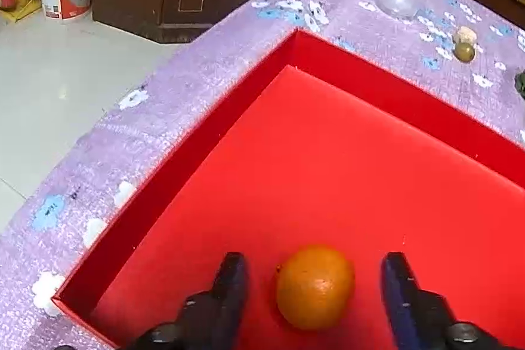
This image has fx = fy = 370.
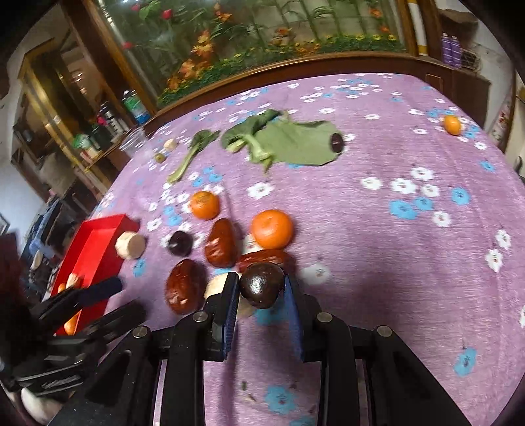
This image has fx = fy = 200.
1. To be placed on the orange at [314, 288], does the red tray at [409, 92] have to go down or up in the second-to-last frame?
Down.
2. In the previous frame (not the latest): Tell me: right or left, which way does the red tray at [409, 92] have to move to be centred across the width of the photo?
Left.
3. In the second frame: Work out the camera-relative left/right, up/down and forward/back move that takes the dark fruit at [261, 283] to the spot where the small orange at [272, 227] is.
0.3 inches right / 1.2 inches up / 1.7 inches forward.
